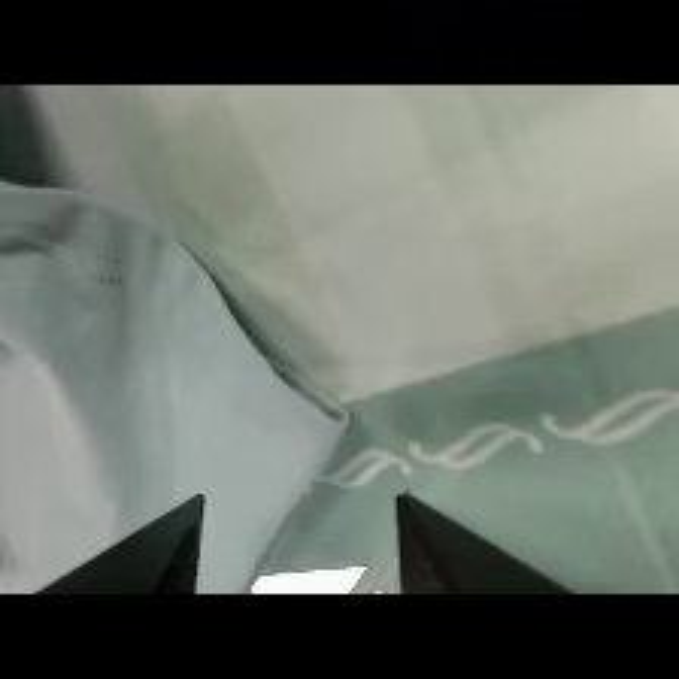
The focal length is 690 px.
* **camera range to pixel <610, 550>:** 6.6 in
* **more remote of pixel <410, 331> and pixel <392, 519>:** pixel <392, 519>
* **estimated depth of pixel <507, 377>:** 6.5 in
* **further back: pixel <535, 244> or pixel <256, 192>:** pixel <256, 192>
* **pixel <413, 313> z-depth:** 6.7 in
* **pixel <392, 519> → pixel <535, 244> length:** 3.7 in
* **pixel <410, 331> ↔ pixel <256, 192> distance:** 2.1 in
